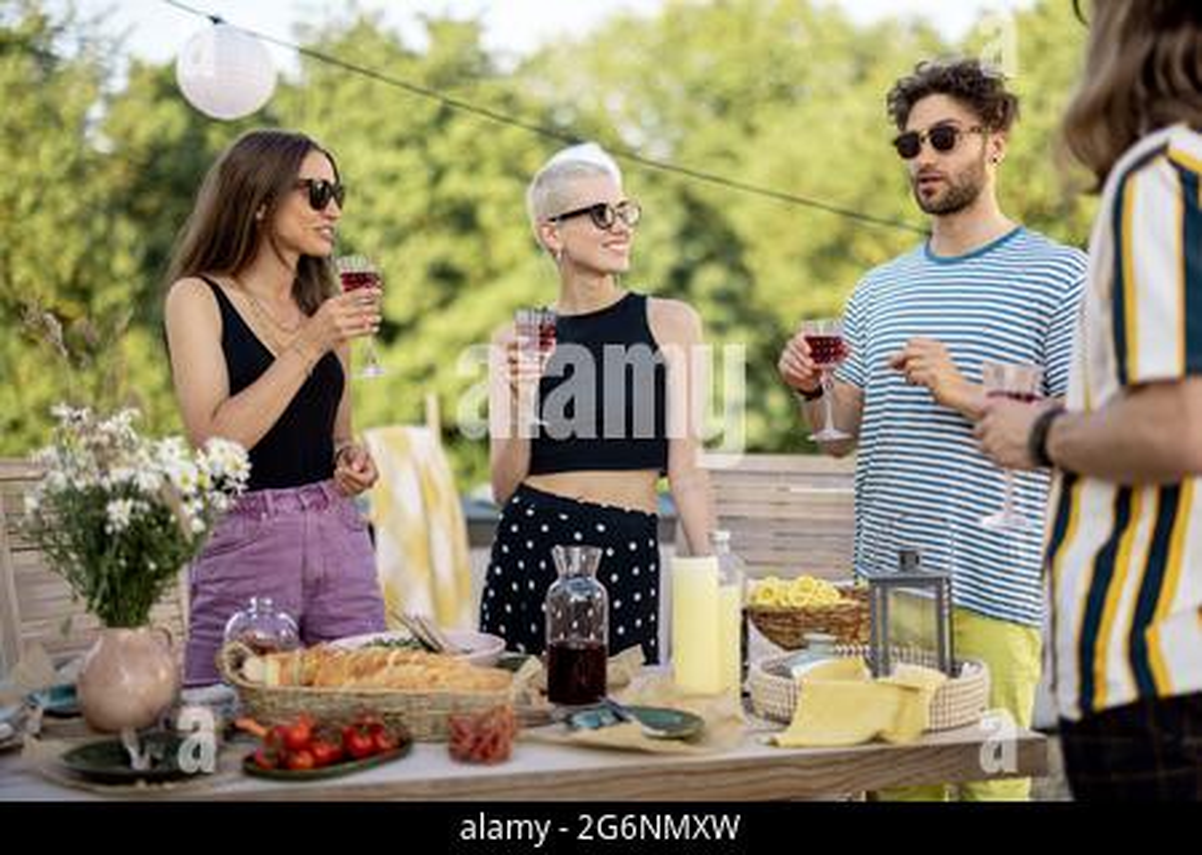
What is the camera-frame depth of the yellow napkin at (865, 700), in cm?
226.2
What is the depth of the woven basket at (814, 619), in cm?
269.5
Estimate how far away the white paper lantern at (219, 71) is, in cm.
453.1
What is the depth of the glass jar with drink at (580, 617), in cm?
242.4
